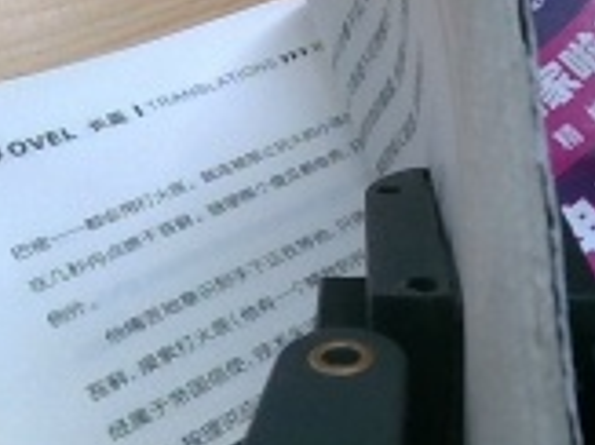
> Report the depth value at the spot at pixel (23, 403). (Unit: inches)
About 4.9 inches
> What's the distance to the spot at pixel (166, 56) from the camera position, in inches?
About 6.6 inches
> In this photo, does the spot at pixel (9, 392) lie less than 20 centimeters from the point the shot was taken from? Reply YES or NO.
YES
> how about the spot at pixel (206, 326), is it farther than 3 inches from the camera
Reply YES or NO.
YES
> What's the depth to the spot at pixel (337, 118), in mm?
About 158 millimeters
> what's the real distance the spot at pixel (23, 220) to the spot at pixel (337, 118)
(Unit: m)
About 0.060 meters
